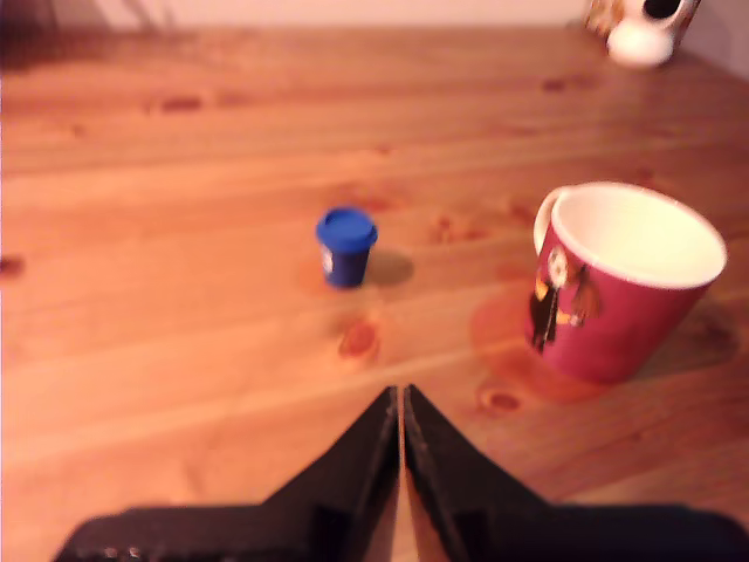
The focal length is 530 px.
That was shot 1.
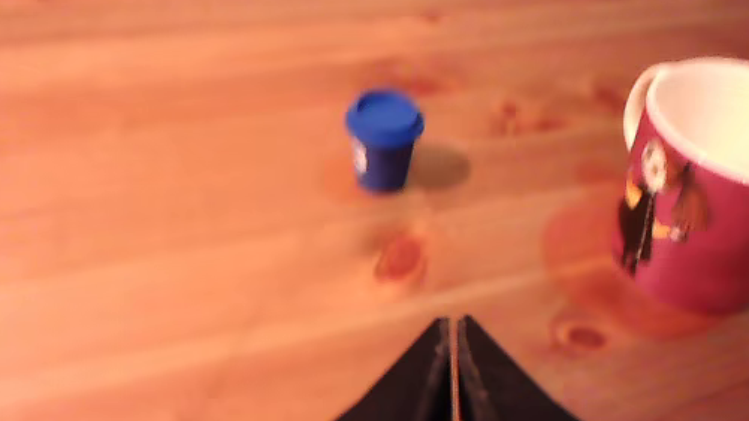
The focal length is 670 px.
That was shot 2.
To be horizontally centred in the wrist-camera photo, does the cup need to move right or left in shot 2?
left
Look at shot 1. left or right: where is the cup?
right
